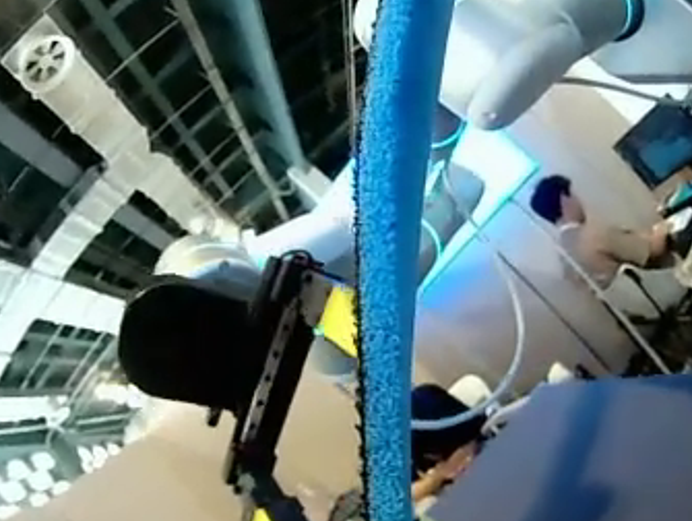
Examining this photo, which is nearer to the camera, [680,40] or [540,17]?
[540,17]

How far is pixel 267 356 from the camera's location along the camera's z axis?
0.23 meters

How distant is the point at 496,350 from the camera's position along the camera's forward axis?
6.727 ft

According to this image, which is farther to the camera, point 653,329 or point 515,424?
point 653,329

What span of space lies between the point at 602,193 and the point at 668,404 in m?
2.09

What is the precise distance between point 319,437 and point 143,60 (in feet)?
17.16

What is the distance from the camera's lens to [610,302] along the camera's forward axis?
173.8cm

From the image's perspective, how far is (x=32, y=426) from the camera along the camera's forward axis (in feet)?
20.20

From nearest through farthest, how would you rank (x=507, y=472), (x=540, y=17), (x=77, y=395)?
(x=540, y=17) → (x=507, y=472) → (x=77, y=395)

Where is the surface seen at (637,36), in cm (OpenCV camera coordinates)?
(34.3, -31.0, 41.1)

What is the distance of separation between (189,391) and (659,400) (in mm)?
557

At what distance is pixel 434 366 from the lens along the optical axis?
2058 millimetres

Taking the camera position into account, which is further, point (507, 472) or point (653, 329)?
point (653, 329)

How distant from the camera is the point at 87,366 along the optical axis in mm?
6723

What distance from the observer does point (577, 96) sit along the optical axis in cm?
235.7

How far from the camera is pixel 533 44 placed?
0.31 meters

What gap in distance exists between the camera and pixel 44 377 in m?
6.41

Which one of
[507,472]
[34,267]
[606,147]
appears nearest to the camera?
[507,472]

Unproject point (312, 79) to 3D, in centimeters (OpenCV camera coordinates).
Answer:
(-60.6, -301.4, 681.9)

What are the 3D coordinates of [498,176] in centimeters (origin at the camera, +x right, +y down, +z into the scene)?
(62.1, -36.8, 173.2)

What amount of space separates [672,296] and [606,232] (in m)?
0.45

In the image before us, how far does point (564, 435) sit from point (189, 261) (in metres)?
0.62

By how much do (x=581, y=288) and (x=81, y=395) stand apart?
7.85 m
